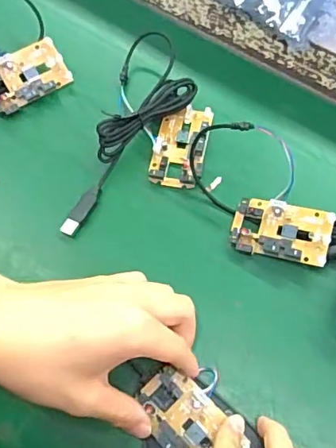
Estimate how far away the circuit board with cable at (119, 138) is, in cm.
41.5
